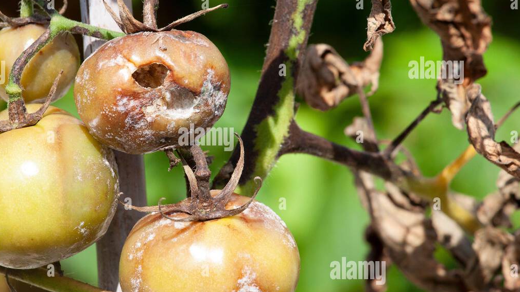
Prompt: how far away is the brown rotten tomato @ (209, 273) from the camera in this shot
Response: 34.4 cm, roughly.

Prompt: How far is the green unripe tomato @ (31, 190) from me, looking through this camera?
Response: I'd say 35.2 cm.

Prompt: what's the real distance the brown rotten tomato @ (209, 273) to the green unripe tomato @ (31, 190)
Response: About 6.7 cm apart.

